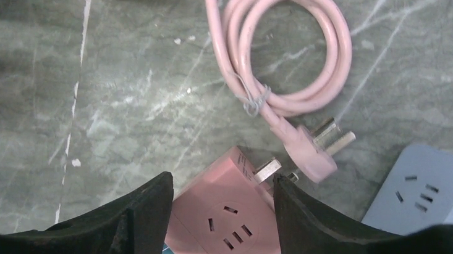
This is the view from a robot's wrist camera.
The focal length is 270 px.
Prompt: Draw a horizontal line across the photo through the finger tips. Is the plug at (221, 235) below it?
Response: yes

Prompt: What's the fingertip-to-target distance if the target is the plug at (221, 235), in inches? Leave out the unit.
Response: 1.2

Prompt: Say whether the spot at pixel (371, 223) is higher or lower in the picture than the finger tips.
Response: lower

